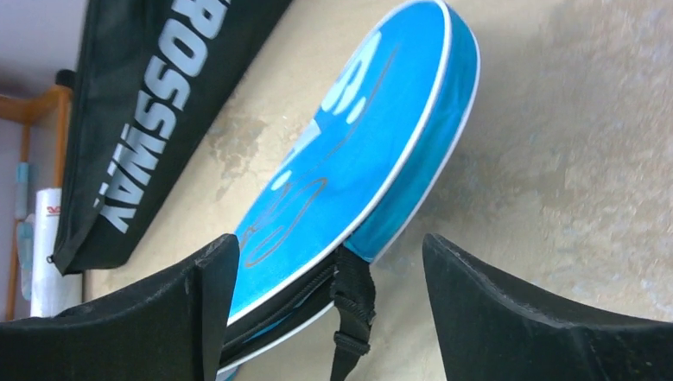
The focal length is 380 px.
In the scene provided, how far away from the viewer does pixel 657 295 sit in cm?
23.6

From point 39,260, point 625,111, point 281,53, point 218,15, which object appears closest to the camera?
point 625,111

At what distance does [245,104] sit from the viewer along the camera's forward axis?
1.550 ft

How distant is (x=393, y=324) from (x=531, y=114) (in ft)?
0.678

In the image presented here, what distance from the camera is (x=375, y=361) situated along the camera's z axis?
12.88 inches

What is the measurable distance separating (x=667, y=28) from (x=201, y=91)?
1.410 ft

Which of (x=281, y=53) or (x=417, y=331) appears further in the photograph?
(x=281, y=53)

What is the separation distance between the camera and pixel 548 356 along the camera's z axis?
0.203 feet

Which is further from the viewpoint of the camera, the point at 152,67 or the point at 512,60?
the point at 152,67

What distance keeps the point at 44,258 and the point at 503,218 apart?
0.655 m

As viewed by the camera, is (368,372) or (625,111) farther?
(368,372)

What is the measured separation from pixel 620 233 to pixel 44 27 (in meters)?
0.827

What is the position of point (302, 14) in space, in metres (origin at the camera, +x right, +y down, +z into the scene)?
(-0.040, -0.208, 0.448)

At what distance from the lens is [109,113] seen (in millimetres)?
421

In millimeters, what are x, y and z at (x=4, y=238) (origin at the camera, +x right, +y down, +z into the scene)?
(-653, 93, 722)

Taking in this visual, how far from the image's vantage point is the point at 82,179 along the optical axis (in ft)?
1.495

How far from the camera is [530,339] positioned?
0.068 meters

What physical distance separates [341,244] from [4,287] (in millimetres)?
834

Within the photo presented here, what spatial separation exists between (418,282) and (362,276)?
148 mm

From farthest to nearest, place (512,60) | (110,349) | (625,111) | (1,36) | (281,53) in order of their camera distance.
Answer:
(1,36)
(281,53)
(512,60)
(625,111)
(110,349)

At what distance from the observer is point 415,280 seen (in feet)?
1.055

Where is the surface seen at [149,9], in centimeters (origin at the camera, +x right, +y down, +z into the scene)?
(-18.5, -17.8, 37.1)

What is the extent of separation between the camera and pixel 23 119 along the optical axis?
796mm
